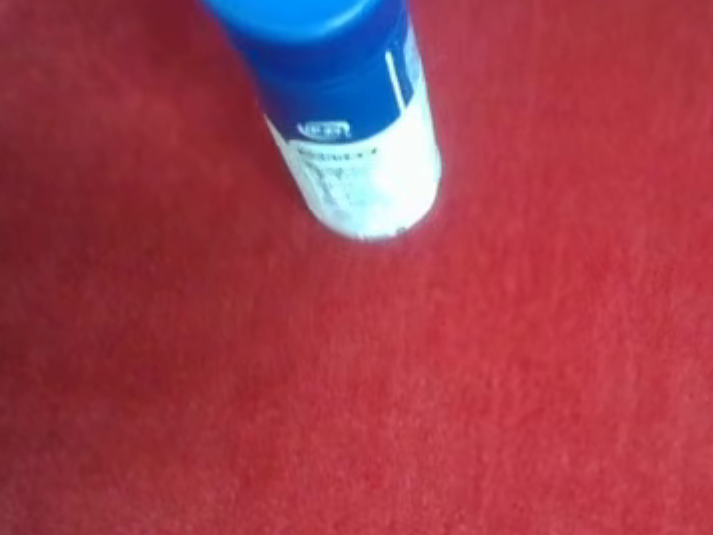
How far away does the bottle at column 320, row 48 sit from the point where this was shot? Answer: 292 millimeters.
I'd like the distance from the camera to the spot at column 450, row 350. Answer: 437 millimeters from the camera.
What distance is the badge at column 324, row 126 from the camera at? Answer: I'd estimate 340 millimeters.
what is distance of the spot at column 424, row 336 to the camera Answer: The depth is 439 millimeters.
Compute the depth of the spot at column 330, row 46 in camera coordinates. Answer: Approximately 293 millimeters.
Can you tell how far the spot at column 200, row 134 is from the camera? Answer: Estimated at 468 millimeters.
